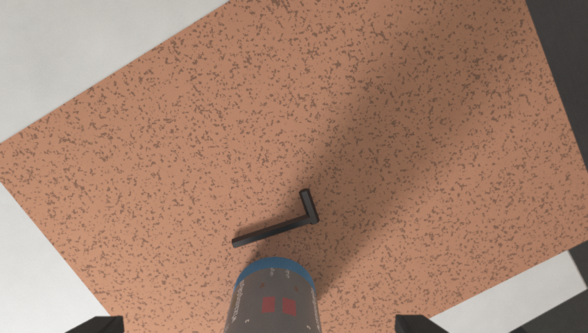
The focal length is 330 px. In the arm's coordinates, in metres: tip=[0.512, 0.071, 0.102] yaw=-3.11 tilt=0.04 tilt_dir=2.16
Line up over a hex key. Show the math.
Hex key: pixel (284, 225)
Where the gripper would land: (271, 203)
Offset right in the image ≈ 0.010 m
Offset up in the image ≈ -0.014 m
Image right, in the arm's axes = (cos(yaw), sin(yaw)) = (cos(-3.11), sin(-3.11)) = (-1.000, -0.032)
Image up, in the arm's axes = (-sin(yaw), cos(yaw)) = (0.032, -1.000)
Move = offset right × image right + offset up × image up = 0.010 × (-1.000, -0.032) + (-0.014) × (0.032, -1.000) = (-0.010, 0.014) m
New position = tip + move = (0.512, 0.071) + (-0.010, 0.014) = (0.502, 0.085) m
Distance to move = √((-0.010)² + 0.014²) = 0.017 m
Lined up before moving (within 0.02 m)? 0.017 < 0.02, so yes
